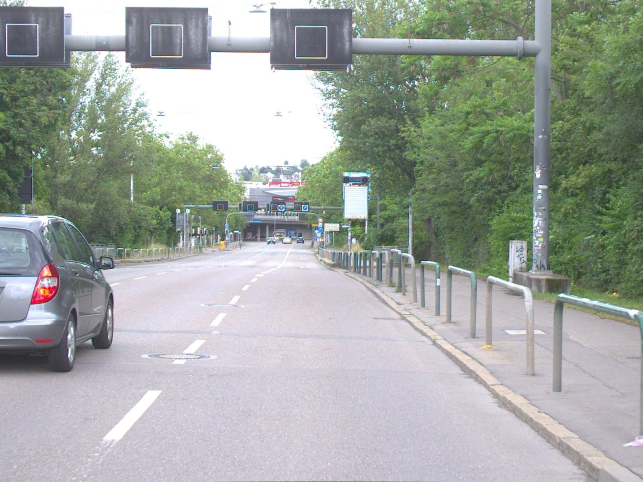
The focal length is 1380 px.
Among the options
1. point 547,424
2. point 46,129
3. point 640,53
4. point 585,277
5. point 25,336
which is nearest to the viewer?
point 547,424

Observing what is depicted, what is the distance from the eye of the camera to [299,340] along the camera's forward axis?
1858 centimetres

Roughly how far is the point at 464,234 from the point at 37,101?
818 inches

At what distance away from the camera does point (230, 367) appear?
14.7 meters

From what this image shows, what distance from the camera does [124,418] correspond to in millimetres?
10922

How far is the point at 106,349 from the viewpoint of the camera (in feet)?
50.6

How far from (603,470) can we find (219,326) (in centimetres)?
1261

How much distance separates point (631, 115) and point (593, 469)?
17.7 m

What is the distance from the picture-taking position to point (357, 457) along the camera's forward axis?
9.39 meters

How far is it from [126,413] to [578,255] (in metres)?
25.5

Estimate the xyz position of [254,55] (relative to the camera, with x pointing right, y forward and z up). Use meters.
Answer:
(-1.50, 30.76, 4.12)

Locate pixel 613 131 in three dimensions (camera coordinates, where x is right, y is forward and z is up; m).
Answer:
(6.57, 30.99, 2.44)

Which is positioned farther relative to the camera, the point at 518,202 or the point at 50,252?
the point at 518,202

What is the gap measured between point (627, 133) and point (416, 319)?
5.61m

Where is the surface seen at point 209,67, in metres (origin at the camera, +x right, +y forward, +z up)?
(-2.53, 30.95, 3.87)

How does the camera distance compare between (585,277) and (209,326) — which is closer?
(209,326)

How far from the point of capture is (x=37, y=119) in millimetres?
61041

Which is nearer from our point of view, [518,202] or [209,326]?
[209,326]

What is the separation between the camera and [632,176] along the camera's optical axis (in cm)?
2679

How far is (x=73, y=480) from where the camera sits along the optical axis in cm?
827

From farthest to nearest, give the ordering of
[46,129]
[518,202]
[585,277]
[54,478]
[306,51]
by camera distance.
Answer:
1. [46,129]
2. [518,202]
3. [585,277]
4. [306,51]
5. [54,478]

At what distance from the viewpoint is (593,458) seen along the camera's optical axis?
29.8 feet

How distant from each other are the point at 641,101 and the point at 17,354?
53.4ft
